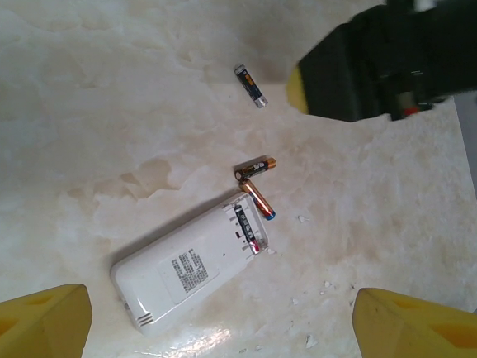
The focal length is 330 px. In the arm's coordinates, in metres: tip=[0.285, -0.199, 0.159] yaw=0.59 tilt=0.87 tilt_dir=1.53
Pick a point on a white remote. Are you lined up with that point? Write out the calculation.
White remote: at (180, 275)
Spot straight below the gripper: (95, 273)
Offset right in the image ≈ 0.053 m
Offset up in the image ≈ -0.002 m
Image right, in the arm's axes = (cos(yaw), sin(yaw)) = (cos(0.59), sin(0.59)) = (0.831, 0.556)
Image up, in the arm's axes = (-sin(yaw), cos(yaw)) = (-0.556, 0.831)
Move = offset right · image right + offset up · image up = 0.053 · (0.831, 0.556) + (-0.002) · (-0.556, 0.831) = (0.045, 0.028) m
New position = tip + move = (0.285, -0.199) + (0.045, 0.028) = (0.330, -0.171) m
Distance to move = √(0.045² + 0.028²) = 0.053 m
Lined up (within 0.02 m)? 0.053 ≥ 0.02, so no
